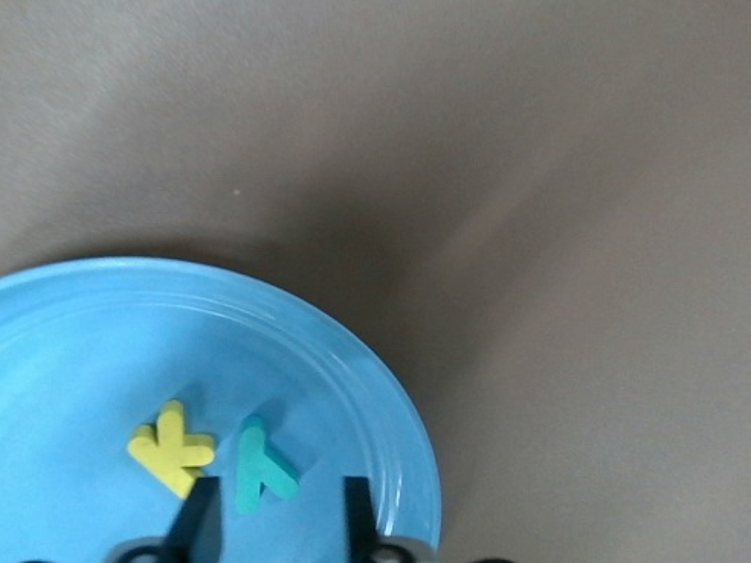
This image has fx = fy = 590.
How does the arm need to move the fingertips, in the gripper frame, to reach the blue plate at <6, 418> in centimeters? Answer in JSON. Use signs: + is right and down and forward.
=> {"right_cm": -9.1, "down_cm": -1.7, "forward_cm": 2.9}
